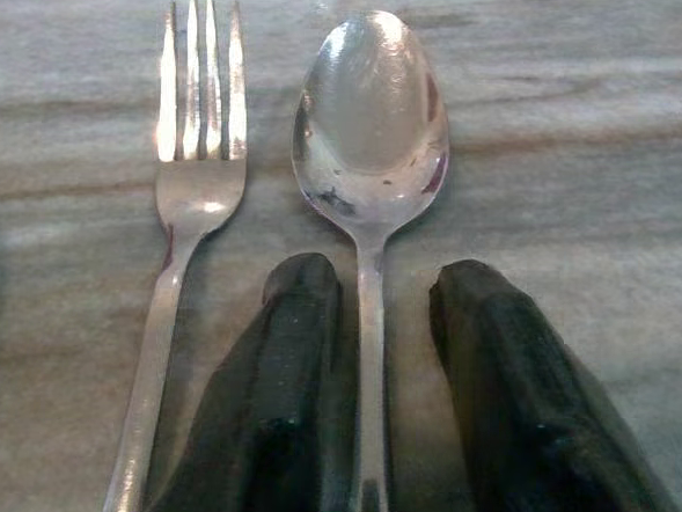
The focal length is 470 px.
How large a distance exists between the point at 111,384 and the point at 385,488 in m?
0.06

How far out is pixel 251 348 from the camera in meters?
0.08

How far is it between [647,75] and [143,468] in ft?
0.57

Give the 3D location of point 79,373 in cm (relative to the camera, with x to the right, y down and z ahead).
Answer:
(-5.1, 2.3, 9.2)

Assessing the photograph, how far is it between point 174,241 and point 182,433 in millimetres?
44

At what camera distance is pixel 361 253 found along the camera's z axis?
4.41 inches

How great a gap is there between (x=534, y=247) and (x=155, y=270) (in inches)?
3.43

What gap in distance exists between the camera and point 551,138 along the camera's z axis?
0.13m

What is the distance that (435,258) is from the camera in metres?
0.11

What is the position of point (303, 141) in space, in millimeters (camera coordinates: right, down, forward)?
(-10, -31, 128)

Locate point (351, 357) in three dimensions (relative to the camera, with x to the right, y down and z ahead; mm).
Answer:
(2, 22, 100)

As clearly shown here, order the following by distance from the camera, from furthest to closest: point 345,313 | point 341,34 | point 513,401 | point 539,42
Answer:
point 539,42, point 341,34, point 345,313, point 513,401

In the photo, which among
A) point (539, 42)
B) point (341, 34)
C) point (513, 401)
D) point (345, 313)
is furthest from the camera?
point (539, 42)

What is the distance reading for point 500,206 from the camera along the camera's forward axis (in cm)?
11.6

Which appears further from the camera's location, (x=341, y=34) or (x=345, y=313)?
(x=341, y=34)

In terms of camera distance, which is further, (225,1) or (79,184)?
(225,1)

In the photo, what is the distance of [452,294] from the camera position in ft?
0.31

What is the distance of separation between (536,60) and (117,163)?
0.433 ft

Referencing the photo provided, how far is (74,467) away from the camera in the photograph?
0.08m

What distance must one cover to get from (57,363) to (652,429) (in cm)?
11.4

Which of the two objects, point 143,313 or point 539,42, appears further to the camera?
point 539,42

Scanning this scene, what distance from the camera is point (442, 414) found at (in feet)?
0.28

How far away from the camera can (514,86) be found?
14.3cm
